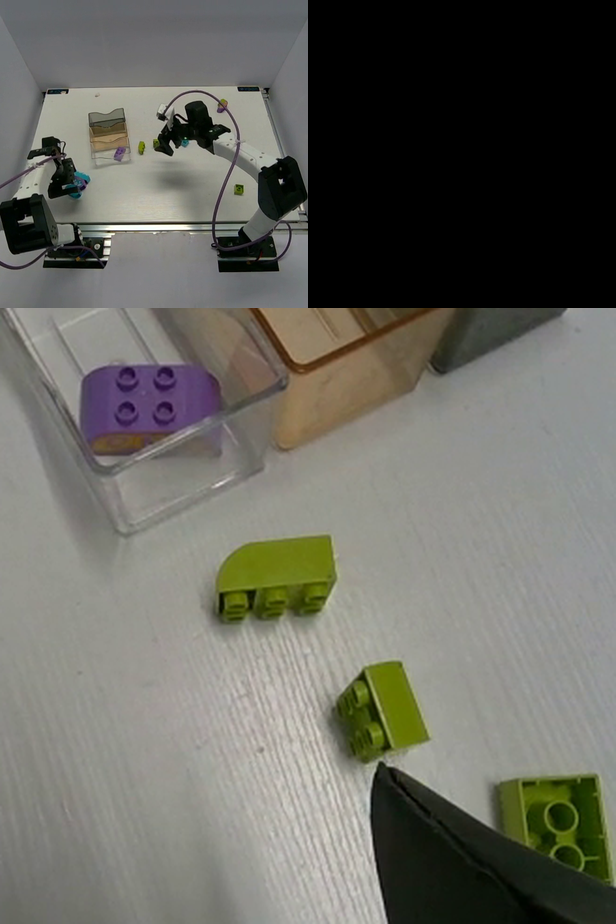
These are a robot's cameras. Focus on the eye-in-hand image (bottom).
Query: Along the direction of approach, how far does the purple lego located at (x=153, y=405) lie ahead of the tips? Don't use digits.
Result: Twenty-one centimetres
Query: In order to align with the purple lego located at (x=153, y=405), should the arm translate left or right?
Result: Left
